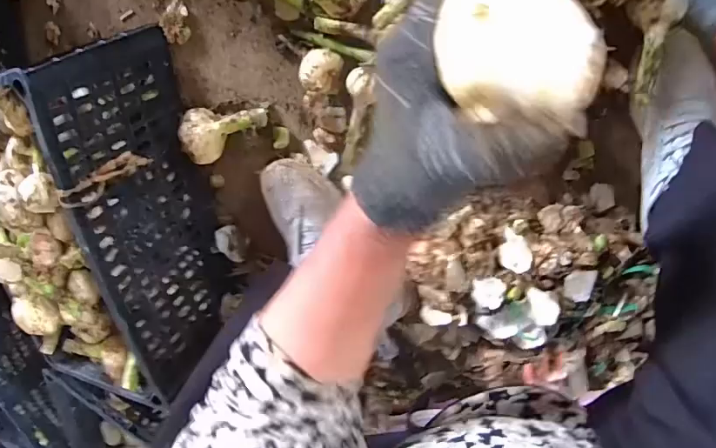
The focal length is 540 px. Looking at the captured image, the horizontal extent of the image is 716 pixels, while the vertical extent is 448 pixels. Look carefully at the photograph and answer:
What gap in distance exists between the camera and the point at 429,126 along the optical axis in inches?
7.84

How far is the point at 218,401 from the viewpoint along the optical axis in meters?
0.297

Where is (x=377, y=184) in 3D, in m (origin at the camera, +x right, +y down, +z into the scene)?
(0.009, -0.018, 0.242)

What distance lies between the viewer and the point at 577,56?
177 millimetres

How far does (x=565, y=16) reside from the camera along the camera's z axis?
18.1 centimetres

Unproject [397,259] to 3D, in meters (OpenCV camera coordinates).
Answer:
(0.020, 0.018, 0.269)

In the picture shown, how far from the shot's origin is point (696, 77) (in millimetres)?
408

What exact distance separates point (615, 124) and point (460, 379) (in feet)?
1.369

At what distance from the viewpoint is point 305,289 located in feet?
0.927

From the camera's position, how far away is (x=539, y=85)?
0.179 m

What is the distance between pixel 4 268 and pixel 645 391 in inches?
28.30

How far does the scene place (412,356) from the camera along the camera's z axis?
76.8cm

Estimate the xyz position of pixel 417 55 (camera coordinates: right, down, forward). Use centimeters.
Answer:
(2.3, -6.7, 20.3)

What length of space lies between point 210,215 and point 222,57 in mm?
224

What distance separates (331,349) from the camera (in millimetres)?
285
